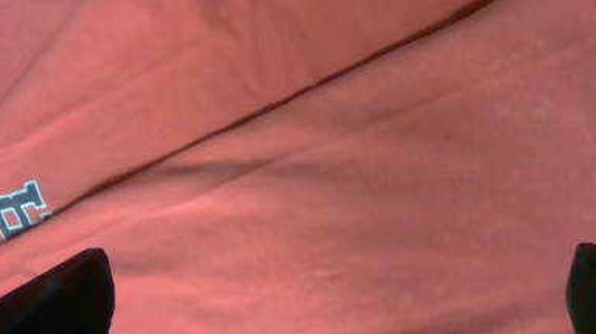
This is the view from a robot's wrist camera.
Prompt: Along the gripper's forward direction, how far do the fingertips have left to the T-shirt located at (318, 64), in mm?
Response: The T-shirt is 143 millimeters ahead.

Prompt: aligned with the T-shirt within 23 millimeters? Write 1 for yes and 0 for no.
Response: 1

